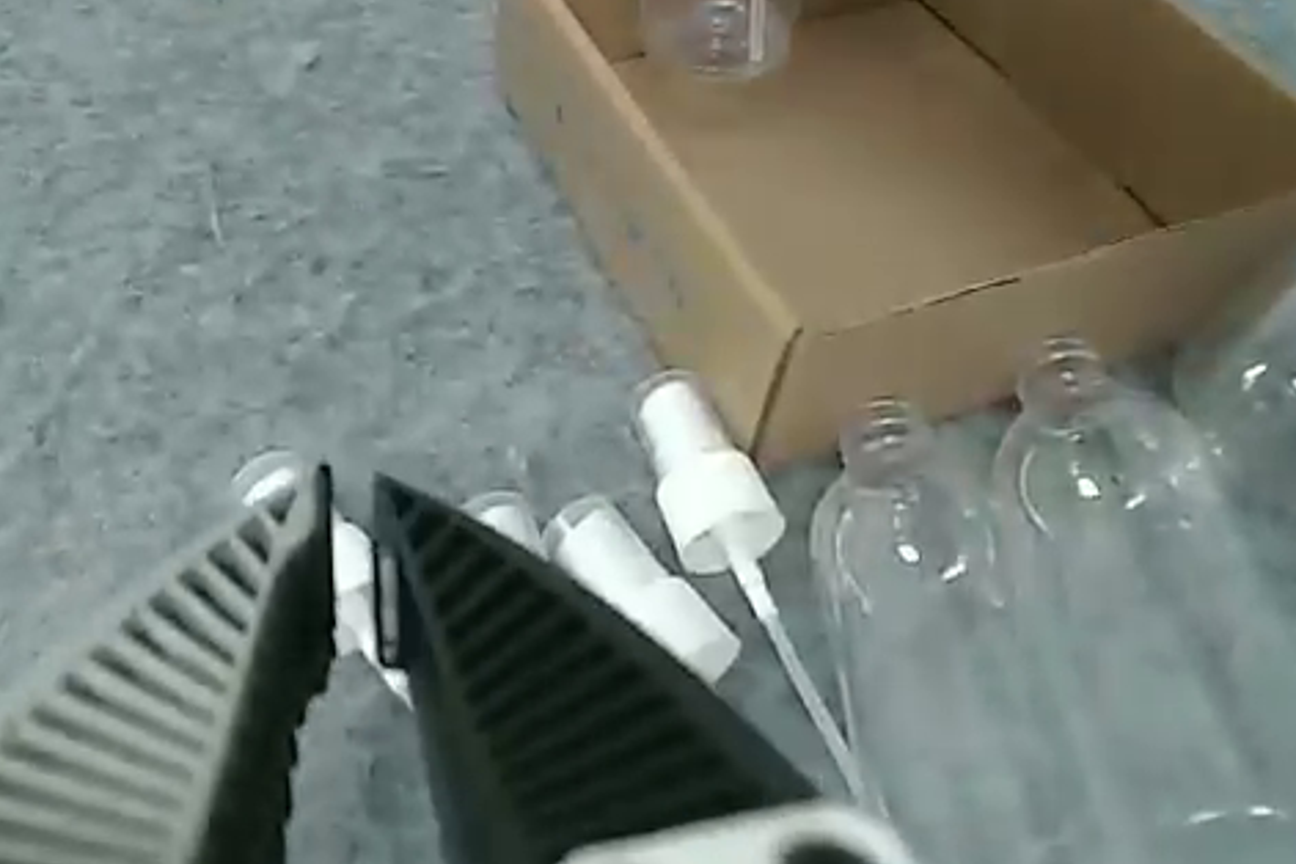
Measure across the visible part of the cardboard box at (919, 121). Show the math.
Real size: about 18.3 cm
Opposite edges: (580, 221), (1213, 36)
Size in the image = sqrt((1213 - 580)^2 + (221 - 36)^2) = 659 px
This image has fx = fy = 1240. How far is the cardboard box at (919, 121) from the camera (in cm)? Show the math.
Distance = focal length * real size / size in the image = 1240 * 18.3 / 659 = 34.4 cm
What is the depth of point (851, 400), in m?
0.289
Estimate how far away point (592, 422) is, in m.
0.324
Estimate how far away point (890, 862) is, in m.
0.074
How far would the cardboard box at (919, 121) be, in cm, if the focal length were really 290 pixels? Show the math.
Distance = focal length * real size / size in the image = 290 * 18.3 / 659 = 8.1 cm
